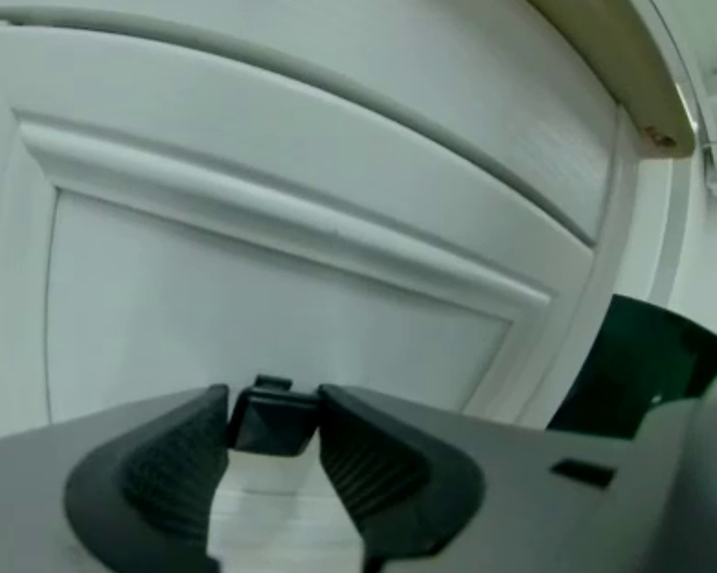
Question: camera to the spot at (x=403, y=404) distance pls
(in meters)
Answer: 0.090 m

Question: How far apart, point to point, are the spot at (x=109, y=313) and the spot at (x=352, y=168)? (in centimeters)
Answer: 10.5 cm

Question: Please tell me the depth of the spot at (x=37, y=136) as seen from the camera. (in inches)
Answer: 1.6 in

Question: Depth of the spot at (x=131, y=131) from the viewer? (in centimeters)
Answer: 5.5 cm

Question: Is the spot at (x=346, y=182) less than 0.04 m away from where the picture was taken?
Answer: no

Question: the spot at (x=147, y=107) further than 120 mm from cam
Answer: no

